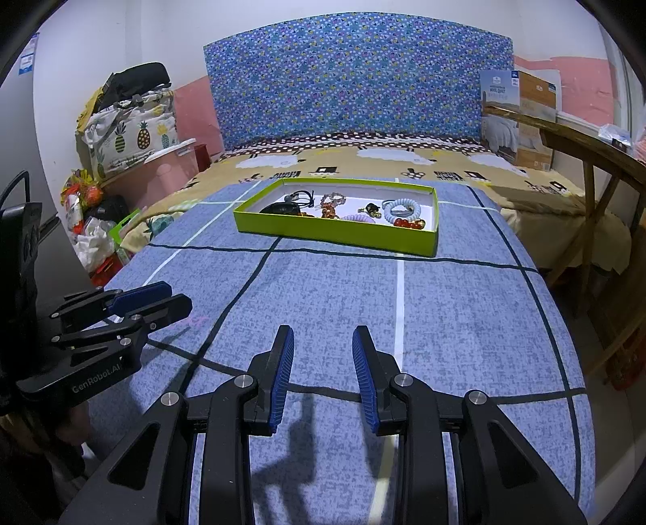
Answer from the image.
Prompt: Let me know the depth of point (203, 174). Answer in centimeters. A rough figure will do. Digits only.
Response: 102

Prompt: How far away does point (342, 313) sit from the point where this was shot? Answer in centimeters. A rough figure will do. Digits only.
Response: 22

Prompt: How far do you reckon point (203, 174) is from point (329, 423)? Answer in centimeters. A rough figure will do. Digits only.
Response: 118

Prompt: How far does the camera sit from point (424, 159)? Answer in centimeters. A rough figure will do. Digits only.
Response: 89

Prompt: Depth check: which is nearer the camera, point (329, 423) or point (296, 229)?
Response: point (329, 423)

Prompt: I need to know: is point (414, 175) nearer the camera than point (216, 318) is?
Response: no

